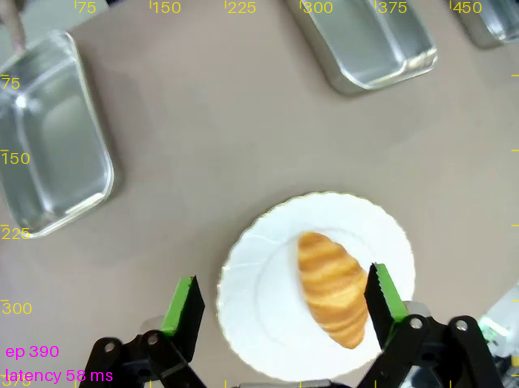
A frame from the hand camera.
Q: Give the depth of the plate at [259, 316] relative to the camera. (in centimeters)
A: 28.6cm
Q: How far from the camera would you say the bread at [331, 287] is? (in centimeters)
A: 27.3cm
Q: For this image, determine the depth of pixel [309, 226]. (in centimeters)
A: 27.8cm
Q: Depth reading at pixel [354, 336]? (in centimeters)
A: 28.1cm
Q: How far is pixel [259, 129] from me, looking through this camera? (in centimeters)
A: 27.6cm
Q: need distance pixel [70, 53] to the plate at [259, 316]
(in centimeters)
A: 34.5cm
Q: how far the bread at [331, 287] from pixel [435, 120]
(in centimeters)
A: 23.5cm
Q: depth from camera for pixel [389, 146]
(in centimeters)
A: 29.4cm
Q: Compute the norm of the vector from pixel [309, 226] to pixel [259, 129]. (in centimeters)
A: 10.6cm
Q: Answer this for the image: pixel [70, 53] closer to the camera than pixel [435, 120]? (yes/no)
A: Yes
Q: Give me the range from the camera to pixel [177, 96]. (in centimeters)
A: 26.2cm
